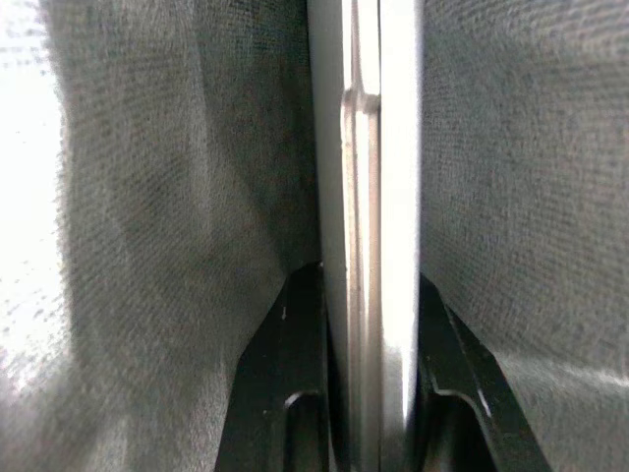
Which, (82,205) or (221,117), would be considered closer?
(82,205)

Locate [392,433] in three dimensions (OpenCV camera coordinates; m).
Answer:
(0.012, 0.032, 0.061)

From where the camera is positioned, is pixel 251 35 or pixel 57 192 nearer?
pixel 57 192

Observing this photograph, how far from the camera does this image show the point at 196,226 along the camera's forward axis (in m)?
0.08

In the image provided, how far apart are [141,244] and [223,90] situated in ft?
0.12

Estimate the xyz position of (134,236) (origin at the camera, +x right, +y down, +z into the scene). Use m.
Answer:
(-0.032, 0.000, 0.068)

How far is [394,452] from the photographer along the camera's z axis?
0.203 feet

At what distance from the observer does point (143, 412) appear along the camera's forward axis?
0.236 feet

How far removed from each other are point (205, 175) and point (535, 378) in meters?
0.08

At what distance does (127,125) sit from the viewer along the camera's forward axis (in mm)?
64

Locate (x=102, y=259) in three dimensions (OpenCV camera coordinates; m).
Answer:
(-0.035, 0.004, 0.064)

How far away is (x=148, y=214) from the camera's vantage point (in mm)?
70

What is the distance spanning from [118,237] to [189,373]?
0.03 metres

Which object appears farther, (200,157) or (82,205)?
(200,157)

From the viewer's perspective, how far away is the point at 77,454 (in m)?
0.06

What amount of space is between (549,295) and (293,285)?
0.161 feet

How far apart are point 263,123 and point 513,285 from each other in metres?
0.07

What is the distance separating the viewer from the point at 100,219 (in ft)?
0.21

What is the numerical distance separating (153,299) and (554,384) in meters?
0.08

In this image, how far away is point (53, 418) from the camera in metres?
0.06

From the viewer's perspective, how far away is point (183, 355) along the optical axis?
0.252 feet
